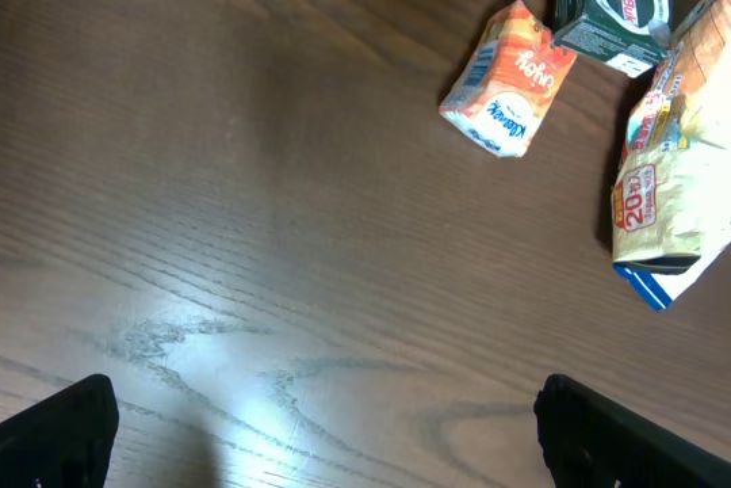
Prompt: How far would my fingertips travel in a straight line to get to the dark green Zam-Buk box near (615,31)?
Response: 10.3 inches

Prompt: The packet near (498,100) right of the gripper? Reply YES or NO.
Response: YES

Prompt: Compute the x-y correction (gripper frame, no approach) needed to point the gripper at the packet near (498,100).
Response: 3.9 inches right, 1.4 inches up

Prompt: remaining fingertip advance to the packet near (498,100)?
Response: 7.2 inches

